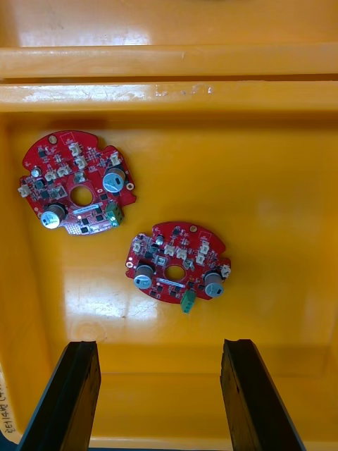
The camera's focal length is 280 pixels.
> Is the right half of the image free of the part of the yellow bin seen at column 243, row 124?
no
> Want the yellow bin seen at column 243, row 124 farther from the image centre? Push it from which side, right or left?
left
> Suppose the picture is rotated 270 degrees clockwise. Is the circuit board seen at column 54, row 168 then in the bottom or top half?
bottom
